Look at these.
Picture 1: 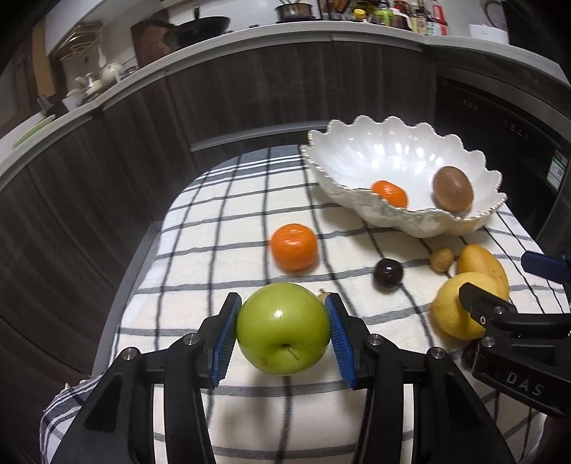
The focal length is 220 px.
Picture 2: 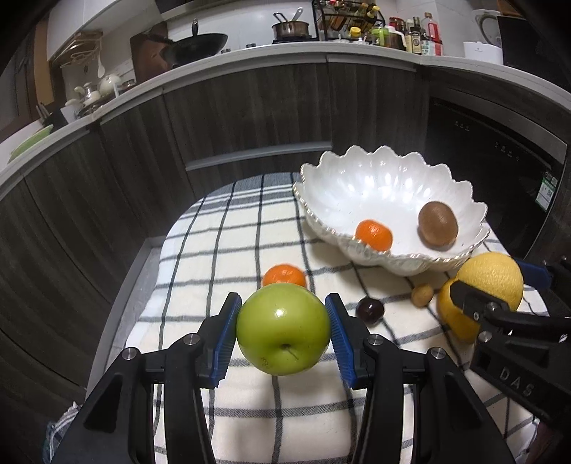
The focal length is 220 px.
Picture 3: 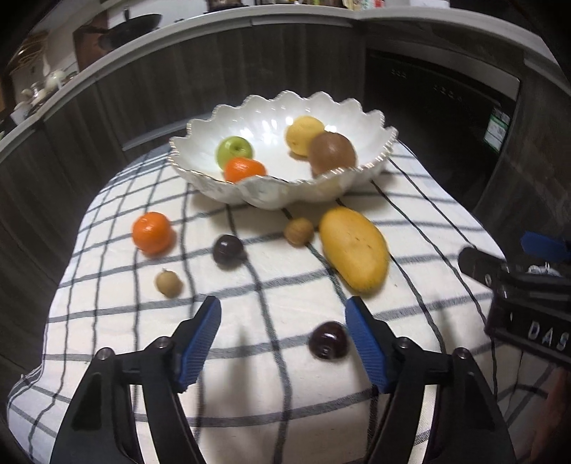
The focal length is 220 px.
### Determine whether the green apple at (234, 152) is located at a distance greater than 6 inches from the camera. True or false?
true

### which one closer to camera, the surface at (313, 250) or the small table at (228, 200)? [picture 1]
the surface at (313, 250)

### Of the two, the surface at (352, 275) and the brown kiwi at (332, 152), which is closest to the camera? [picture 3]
the surface at (352, 275)

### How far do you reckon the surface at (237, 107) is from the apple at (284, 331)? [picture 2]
31.1 inches

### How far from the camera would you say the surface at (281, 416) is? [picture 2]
5.7 inches

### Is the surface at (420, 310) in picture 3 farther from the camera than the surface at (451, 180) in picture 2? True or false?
false

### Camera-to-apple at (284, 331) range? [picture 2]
3.4 inches

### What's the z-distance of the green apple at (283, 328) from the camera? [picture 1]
3.4 inches

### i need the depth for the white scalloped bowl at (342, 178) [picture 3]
6.6 inches

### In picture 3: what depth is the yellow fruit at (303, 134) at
9.9 inches

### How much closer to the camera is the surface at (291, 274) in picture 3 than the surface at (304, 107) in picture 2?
19.0 inches

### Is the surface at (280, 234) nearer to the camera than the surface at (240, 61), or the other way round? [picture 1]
the surface at (280, 234)

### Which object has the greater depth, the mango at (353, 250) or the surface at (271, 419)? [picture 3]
the mango at (353, 250)

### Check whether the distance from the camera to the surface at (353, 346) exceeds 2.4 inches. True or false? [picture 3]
true

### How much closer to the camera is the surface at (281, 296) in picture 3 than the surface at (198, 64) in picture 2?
13.2 inches

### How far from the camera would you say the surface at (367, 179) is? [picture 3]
8.1 inches

